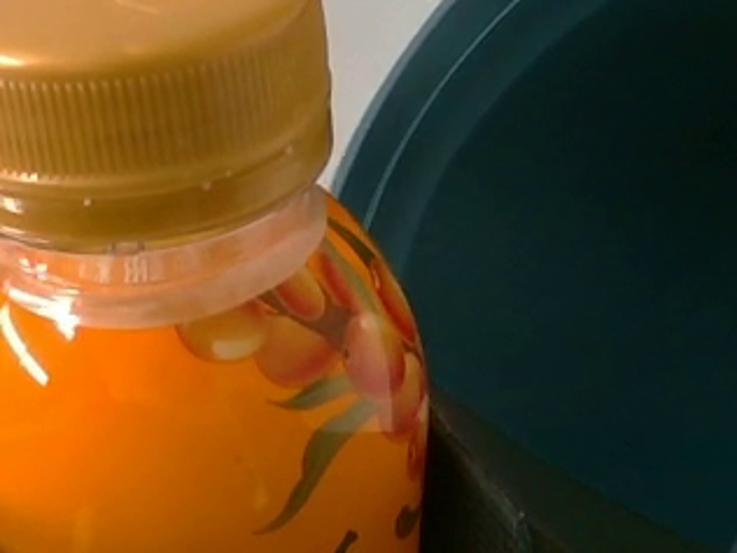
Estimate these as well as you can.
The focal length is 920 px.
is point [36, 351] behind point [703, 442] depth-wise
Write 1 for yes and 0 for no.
0

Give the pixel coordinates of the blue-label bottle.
I can't see the blue-label bottle here.

